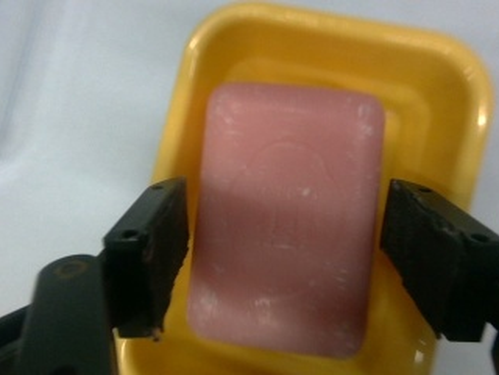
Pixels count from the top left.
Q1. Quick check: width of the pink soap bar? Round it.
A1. Approximately 2 inches.

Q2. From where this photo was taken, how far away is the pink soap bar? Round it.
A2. Approximately 4 inches.

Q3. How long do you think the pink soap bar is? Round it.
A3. Approximately 3 inches.

